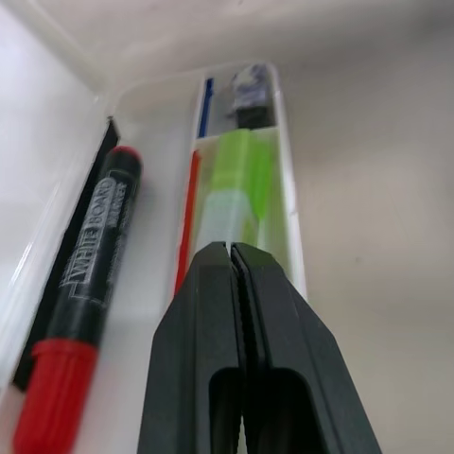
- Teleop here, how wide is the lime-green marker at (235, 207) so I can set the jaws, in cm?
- around 2.2 centimeters
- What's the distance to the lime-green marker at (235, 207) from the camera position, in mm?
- around 124 millimeters
